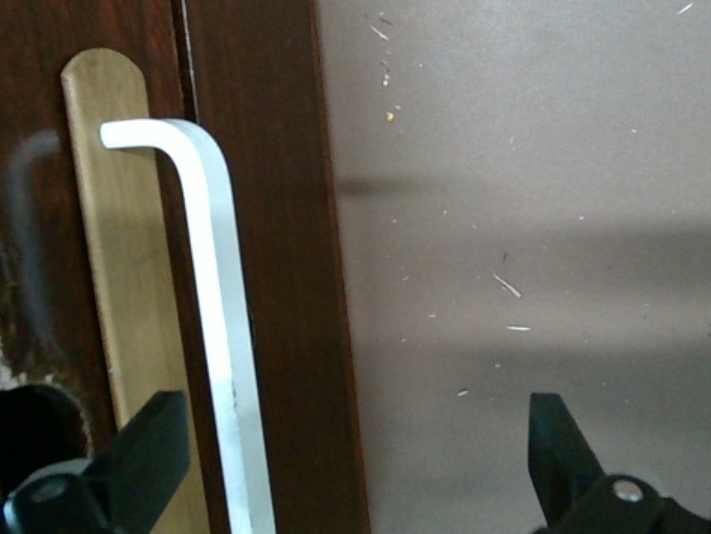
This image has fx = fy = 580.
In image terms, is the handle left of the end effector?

Yes.

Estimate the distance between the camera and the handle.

163 millimeters.

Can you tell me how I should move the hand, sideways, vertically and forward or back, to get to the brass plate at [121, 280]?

67 millimeters left, 38 millimeters up, 2 millimeters forward.

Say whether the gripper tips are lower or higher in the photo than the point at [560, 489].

Higher.

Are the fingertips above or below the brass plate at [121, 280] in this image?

Below.

